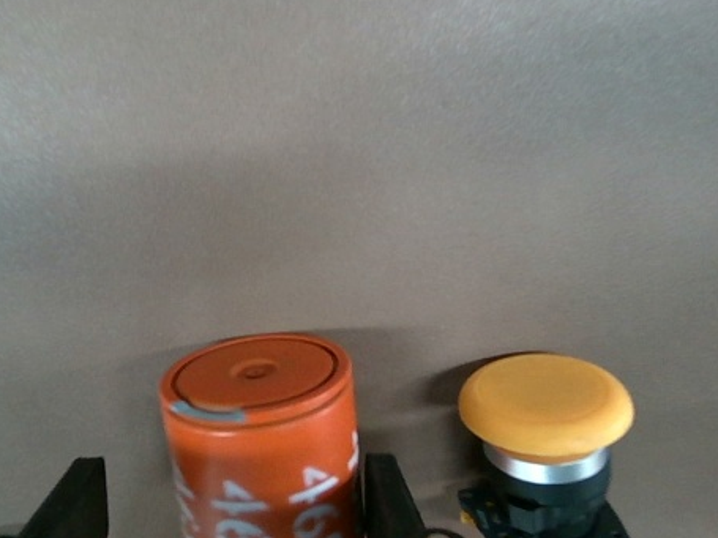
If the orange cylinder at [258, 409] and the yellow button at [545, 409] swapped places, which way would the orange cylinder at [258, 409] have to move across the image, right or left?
right
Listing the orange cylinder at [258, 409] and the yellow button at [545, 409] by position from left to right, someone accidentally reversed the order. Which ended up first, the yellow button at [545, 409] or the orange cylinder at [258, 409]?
the yellow button
